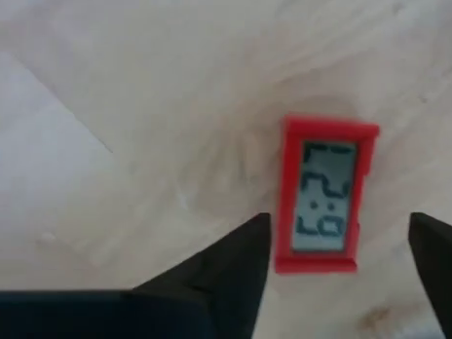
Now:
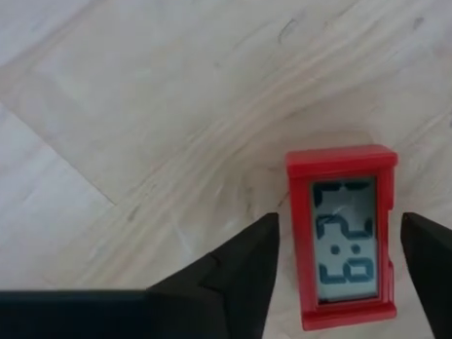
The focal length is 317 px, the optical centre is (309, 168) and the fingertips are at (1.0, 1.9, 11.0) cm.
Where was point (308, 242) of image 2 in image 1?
[292, 193]
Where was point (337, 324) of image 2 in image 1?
[305, 272]
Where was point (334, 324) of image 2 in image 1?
[303, 271]
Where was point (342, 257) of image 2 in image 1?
[318, 212]
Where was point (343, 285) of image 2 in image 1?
[315, 238]
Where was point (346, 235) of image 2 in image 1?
[326, 193]
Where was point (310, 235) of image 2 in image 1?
[294, 187]
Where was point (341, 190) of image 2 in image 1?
[327, 152]
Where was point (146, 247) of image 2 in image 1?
[145, 200]
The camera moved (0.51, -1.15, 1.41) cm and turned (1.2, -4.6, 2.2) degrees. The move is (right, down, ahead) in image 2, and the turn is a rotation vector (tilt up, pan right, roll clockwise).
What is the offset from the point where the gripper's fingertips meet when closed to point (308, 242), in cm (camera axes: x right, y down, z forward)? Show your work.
Match in image 1: (292, 193)
Lens distortion: small
With the camera's turn undone = (292, 193) rotated by (-1.2, 4.6, -2.2) degrees = (319, 200)
Parallax in y = 200 − 242 = -42 px
Pixels from centre = 200 − 168 = 32 px
Depth = (focal length × move down − pixels from centre × move ahead) / parallax = (317 × (-1.15) − 32 × 1.41) / (-42) = (-364.55 − 45.12) / (-42) = -409.67 / (-42) = 9.8 cm
Right of the camera = (x − centre x) × depth / focal length = (308 − 309) × 9.8 / 317 = 0.0 cm
Down from the camera = (y − centre y) × depth / focal length = (242 − 168) × 9.8 / 317 = 2.3 cm
Offset = (right, down, depth) − fingertips = (0.0, 2.3, 9.8) − (1.0, 1.9, 11.0) = (-1.0, 0.4, -1.2) cm
Would the fingertips close on that exact spot? yes
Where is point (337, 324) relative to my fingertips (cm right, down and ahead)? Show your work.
Match in image 1: (305, 272)
Lens distortion: small
With the camera's turn undone = (305, 272) rotated by (-1.2, 4.6, -2.2) degrees = (335, 279)
Parallax in y = 279 − 324 = -45 px
Pixels from centre = 279 − 168 = 111 px
Depth = (focal length × move down − pixels from centre × move ahead) / parallax = (317 × (-1.15) − 111 × 1.41) / (-45) = (-364.55 − 156.51) / (-45) = -521.06 / (-45) = 11.6 cm
Right of the camera = (x − centre x) × depth / focal length = (337 − 309) × 11.6 / 317 = 1.0 cm
Down from the camera = (y − centre y) × depth / focal length = (324 − 168) × 11.6 / 317 = 5.7 cm
Offset = (right, down, depth) − fingertips = (1.0, 5.7, 11.6) − (1.0, 1.9, 11.0) = (0.0, 3.8, 0.6) cm
Would the fingertips close on that exact spot? no
